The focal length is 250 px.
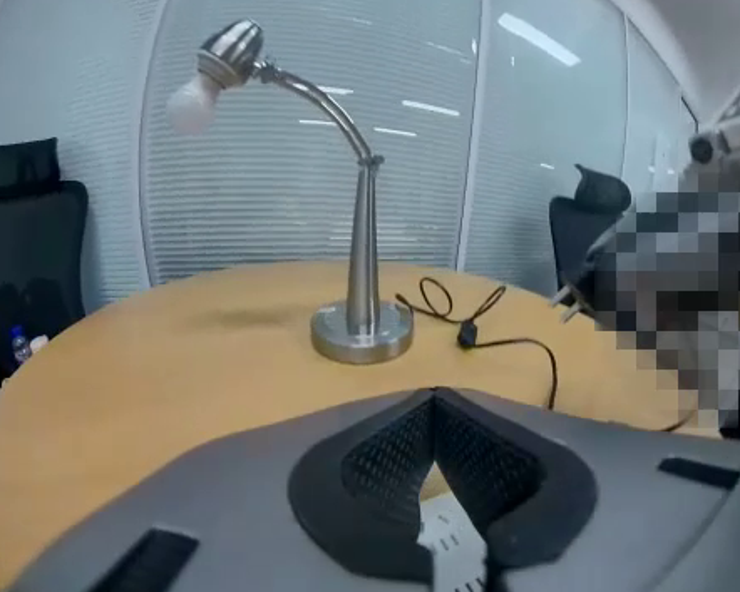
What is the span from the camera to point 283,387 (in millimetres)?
285

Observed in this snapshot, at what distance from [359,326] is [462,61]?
95.1 cm

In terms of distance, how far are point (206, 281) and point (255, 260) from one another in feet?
0.741

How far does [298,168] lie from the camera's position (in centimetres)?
71.2

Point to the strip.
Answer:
(452, 537)

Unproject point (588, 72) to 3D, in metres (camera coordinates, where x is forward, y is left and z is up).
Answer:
(0.647, -1.007, 1.102)

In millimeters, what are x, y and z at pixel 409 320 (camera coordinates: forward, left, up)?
(373, -57, -37)

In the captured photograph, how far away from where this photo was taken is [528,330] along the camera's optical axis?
39.2 cm

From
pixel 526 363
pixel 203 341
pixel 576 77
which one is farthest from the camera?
pixel 576 77

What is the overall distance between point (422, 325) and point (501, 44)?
1.079 m

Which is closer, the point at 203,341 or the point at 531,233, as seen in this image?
the point at 203,341

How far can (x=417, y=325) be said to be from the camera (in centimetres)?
42.0

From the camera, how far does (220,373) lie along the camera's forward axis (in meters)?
0.298

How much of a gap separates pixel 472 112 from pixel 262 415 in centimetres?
100.0

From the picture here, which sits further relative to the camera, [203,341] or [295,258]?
[295,258]

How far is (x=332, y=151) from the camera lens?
2.319ft

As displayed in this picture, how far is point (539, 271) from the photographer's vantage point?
1.015 meters

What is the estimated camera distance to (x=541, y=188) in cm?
85.4
